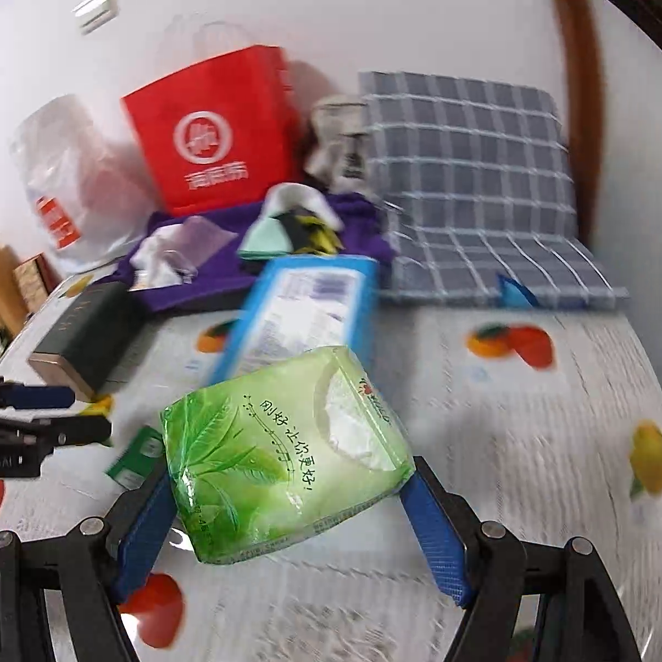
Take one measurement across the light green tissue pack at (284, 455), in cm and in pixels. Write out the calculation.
Real size ≈ 5.8 cm
Opposite edges: (254, 369), (313, 535)
Apparent size = √((313 − 254)² + (535 − 369)²) = 176 px
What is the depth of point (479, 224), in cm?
33.2
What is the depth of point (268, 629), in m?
0.150
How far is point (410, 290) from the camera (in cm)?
27.8
